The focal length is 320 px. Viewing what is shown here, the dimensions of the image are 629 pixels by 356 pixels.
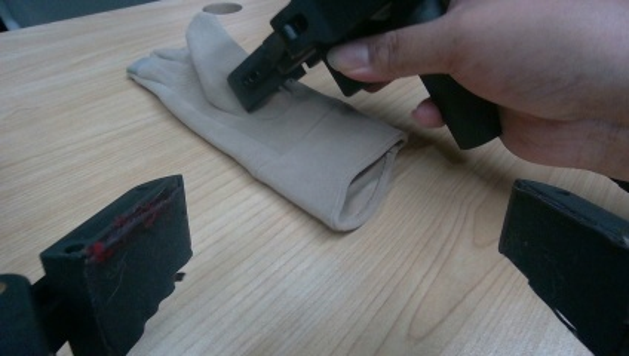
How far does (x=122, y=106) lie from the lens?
0.236m

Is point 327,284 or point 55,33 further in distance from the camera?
point 55,33

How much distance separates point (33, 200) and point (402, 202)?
19.4 cm

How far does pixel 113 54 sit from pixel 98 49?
2.1 centimetres

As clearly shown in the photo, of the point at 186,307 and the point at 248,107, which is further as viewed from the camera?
the point at 248,107

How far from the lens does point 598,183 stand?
7.35 inches

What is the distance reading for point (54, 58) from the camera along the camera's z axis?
29.3cm

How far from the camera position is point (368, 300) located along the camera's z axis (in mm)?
132

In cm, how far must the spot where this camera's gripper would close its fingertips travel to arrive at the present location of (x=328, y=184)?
5.6

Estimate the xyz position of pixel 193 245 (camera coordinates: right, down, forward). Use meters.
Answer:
(-0.055, 0.032, 0.149)

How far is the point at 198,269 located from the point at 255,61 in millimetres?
115

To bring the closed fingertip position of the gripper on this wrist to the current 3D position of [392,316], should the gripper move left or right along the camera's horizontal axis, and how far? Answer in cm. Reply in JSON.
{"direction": "right", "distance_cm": 2.1}

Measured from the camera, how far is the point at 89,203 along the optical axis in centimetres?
16.6

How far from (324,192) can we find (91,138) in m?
0.159

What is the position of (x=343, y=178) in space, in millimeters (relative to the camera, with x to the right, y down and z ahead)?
(16, 1, 171)

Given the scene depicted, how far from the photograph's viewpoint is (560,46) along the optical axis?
4.49 inches

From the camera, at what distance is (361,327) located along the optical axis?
0.123 meters

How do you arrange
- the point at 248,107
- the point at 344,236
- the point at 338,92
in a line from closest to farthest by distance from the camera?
the point at 344,236 < the point at 248,107 < the point at 338,92

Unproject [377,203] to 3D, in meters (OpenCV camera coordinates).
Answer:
(0.034, 0.014, 0.170)

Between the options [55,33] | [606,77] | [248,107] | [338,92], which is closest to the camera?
[606,77]

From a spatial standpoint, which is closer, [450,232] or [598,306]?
[598,306]

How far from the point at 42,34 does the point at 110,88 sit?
16.2 centimetres

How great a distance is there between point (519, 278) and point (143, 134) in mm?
228

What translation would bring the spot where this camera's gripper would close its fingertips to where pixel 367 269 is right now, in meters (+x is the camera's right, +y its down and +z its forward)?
(0.013, 0.034, 0.030)

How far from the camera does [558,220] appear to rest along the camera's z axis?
7.2 cm

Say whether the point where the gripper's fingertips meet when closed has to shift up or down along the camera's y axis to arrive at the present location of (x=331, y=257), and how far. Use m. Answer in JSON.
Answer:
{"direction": "down", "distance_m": 0.030}

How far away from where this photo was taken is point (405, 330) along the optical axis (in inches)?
4.84
